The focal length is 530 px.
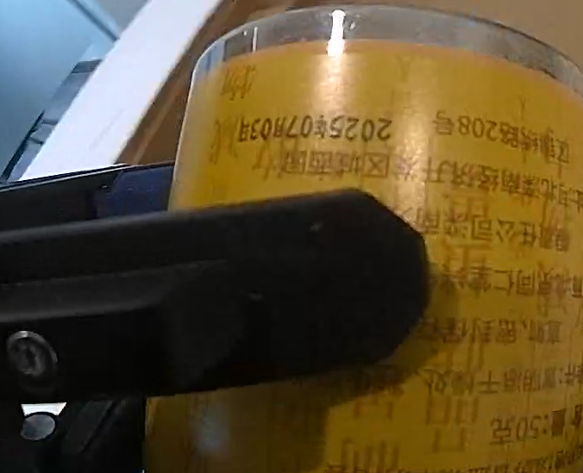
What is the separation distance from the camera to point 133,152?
1.382 ft

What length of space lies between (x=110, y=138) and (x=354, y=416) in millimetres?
634

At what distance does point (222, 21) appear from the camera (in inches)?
18.10

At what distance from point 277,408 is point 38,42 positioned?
1674 millimetres

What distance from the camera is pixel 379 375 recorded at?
0.232 feet

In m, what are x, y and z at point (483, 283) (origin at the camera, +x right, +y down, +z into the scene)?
(0.027, 0.007, 0.072)

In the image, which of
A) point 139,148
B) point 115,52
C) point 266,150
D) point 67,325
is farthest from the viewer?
point 115,52

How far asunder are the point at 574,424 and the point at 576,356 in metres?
0.013

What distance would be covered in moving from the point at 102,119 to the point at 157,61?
109mm

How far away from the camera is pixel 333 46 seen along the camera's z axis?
7.7 cm

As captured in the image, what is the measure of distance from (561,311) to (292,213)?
4.7 cm

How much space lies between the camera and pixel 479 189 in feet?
0.239

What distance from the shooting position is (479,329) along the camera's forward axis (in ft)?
0.234

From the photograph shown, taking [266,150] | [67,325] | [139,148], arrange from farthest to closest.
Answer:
1. [139,148]
2. [266,150]
3. [67,325]

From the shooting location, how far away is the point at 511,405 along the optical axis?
7.2cm

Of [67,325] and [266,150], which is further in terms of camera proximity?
[266,150]

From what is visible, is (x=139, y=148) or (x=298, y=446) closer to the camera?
(x=298, y=446)

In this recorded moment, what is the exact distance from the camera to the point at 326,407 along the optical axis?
0.235ft

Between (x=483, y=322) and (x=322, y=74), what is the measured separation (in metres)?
0.044

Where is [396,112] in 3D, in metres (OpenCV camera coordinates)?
(0.015, -0.018, 0.074)

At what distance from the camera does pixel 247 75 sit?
0.084 meters

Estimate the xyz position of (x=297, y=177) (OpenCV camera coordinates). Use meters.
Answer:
(0.001, -0.009, 0.077)

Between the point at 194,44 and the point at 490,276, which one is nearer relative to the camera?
the point at 490,276
